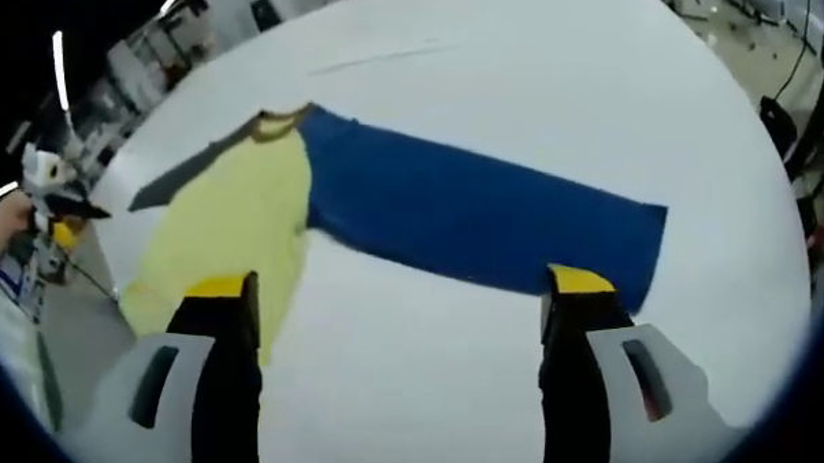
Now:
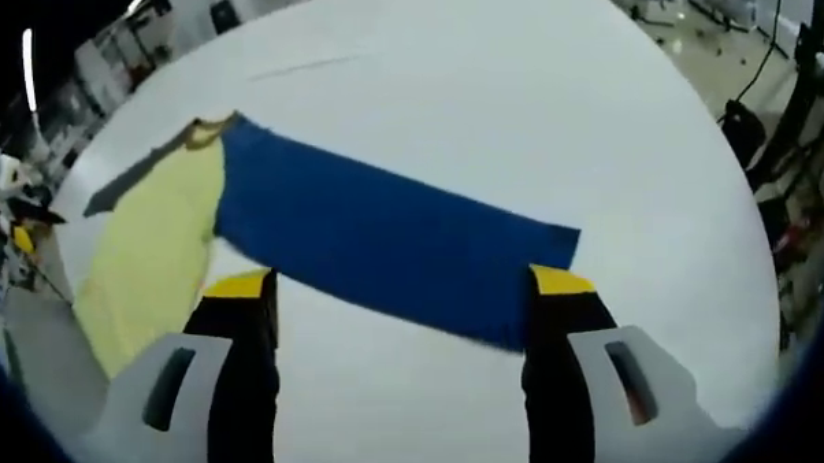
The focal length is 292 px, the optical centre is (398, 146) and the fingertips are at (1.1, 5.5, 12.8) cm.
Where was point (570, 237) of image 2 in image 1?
[659, 215]
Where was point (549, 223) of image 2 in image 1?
[643, 203]
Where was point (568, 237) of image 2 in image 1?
[658, 215]
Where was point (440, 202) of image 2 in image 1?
[537, 185]
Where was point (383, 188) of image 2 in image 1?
[480, 173]
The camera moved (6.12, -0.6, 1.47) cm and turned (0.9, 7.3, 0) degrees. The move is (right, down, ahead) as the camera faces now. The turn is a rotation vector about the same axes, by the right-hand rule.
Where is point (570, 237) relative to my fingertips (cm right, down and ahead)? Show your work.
Match in image 1: (659, 215)
Lens distortion: too large to triangulate
Depth: about 15.9 cm
Right of the camera: about 11.2 cm
Down from the camera: about 5.9 cm
From the fingertips = (right, down, depth) - fingertips = (11.2, 5.9, 15.9) - (1.1, 5.5, 12.8) = (10.1, 0.4, 3.1) cm
If I closed now, would that point be between the fingertips? no
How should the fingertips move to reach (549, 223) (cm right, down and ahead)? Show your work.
Match in image 1: (643, 203)
Lens distortion: too large to triangulate
Depth: about 17.1 cm
Right of the camera: about 10.1 cm
Down from the camera: about 5.2 cm
From the fingertips = (right, down, depth) - fingertips = (10.1, 5.2, 17.1) - (1.1, 5.5, 12.8) = (9.0, -0.3, 4.3) cm
If I closed now, would that point be between the fingertips? no
